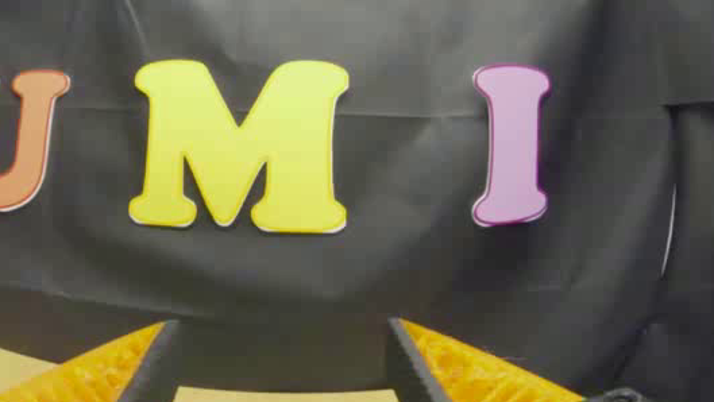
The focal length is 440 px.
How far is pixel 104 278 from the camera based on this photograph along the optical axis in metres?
0.635

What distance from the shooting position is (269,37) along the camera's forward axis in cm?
67.8

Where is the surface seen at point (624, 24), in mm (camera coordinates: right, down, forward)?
(634, -408, 768)

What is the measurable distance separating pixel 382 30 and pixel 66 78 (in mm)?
580

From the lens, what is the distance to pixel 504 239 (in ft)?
2.458

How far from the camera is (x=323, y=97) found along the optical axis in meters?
0.688

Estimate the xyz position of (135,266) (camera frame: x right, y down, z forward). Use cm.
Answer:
(-35.8, 13.5, 64.3)

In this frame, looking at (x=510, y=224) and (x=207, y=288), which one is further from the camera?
(x=510, y=224)

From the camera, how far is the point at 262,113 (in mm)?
672

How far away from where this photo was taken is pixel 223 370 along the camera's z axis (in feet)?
2.287

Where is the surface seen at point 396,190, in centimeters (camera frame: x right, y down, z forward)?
(6.5, -1.8, 70.7)

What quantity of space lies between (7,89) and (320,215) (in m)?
0.640

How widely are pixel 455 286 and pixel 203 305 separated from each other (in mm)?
432

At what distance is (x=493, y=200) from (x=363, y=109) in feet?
0.942

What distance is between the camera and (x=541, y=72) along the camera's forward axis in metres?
0.744

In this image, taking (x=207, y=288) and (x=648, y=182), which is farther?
(x=648, y=182)

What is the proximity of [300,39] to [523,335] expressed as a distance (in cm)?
76.5

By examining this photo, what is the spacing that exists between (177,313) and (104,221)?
215mm

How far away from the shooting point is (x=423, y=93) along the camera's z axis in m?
0.714

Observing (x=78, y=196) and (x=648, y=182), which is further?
(x=648, y=182)

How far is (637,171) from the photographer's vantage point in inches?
31.03
